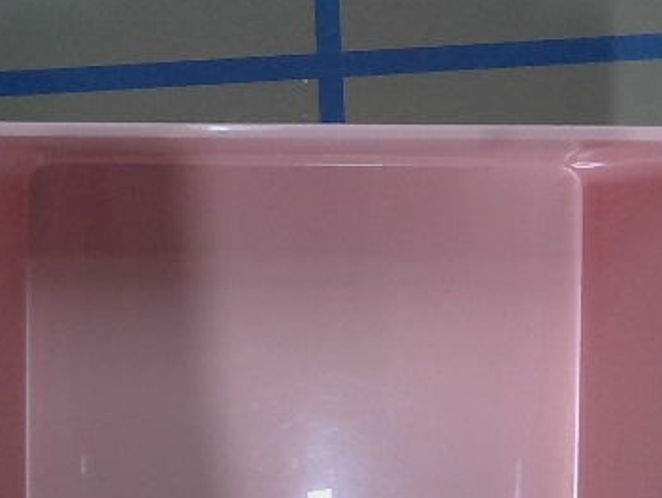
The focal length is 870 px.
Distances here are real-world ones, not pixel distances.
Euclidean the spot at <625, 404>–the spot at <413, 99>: 13.7 centimeters.
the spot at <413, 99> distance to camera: 34.4 centimeters.
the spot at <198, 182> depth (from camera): 34.3 centimeters.
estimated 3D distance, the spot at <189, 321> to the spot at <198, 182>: 5.6 centimeters.
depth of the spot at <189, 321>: 34.9 centimeters.
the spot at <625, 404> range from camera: 31.6 centimeters.
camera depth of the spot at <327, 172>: 34.3 centimeters.
